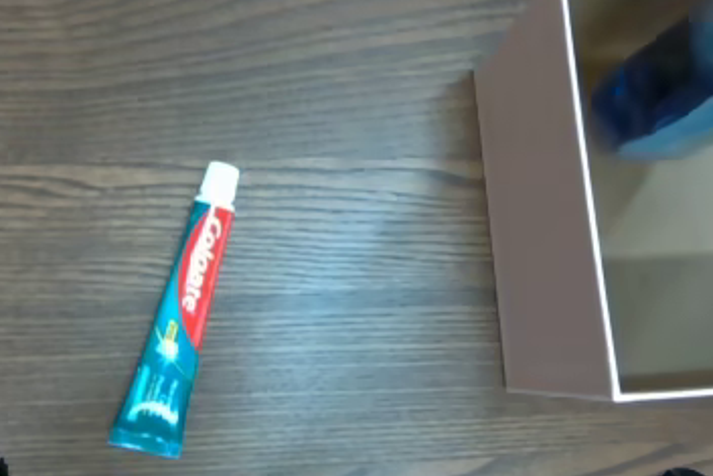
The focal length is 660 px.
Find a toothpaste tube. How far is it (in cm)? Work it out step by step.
Location: (154, 412)
Edge pixels: (144, 450), (206, 167)
Size in the image = sqrt((206 - 144)^2 + (450 - 167)^2) = 290 px
Physical size ≈ 14.1 cm
Distance = focal length * physical size / size in the image = 660 * 14.1 / 290 = 32.1 cm
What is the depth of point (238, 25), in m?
0.365
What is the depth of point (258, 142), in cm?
35.6
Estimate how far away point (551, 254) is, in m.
0.296
